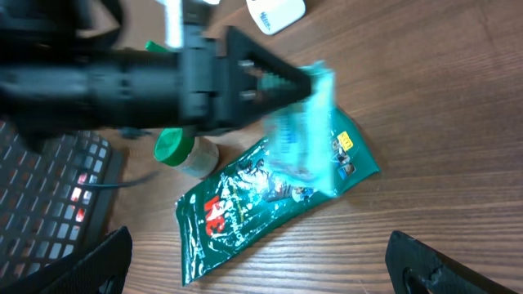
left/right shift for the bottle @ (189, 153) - 10.2 centimeters to the left.
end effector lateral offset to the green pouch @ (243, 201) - 2.1 centimeters to the left.
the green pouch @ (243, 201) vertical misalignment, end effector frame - 14.1 centimeters down.
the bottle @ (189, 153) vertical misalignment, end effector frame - 9.9 centimeters down.
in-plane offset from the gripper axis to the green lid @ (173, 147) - 12.3 centimeters to the left, 8.6 centimeters down.
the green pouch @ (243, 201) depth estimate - 35.1 centimeters.
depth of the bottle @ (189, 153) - 38.5 centimeters.
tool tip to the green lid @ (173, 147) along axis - 26.9 centimeters.
